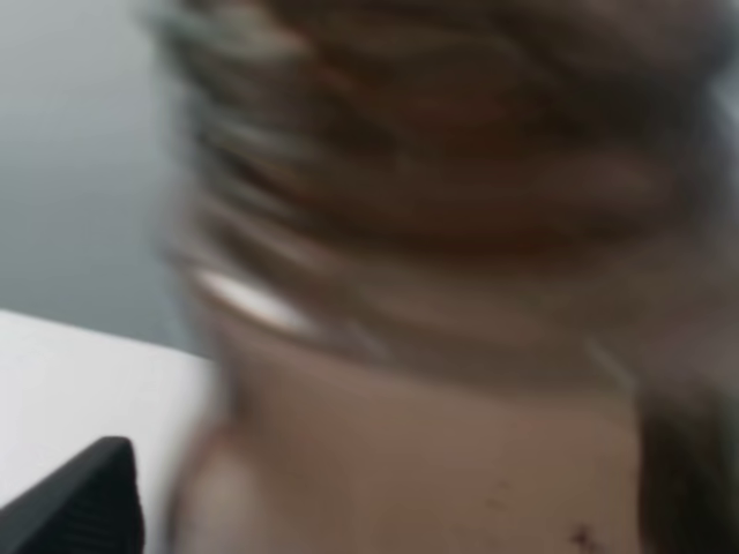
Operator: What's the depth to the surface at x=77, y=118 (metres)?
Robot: Around 0.434 m
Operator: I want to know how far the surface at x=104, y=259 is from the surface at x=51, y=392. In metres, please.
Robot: Around 0.184 m
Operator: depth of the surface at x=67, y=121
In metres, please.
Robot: Around 0.437 m
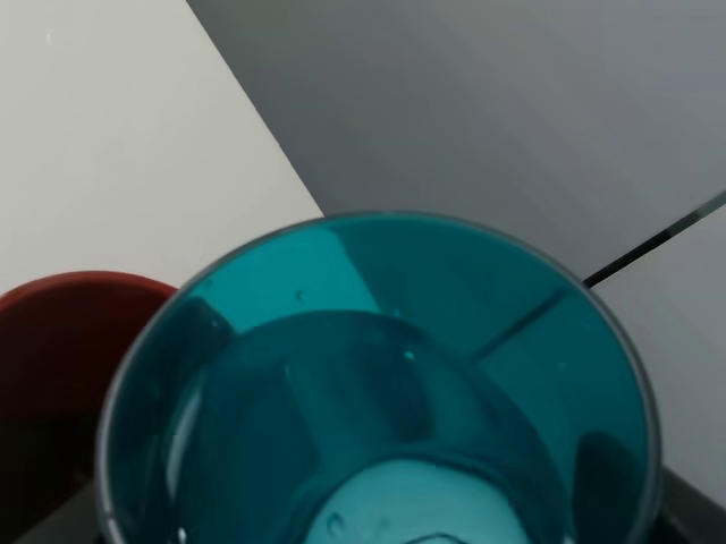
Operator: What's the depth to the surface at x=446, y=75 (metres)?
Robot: Around 0.400 m
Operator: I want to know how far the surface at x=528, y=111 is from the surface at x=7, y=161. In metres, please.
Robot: Around 0.253 m
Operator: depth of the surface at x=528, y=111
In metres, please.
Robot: Around 0.369 m
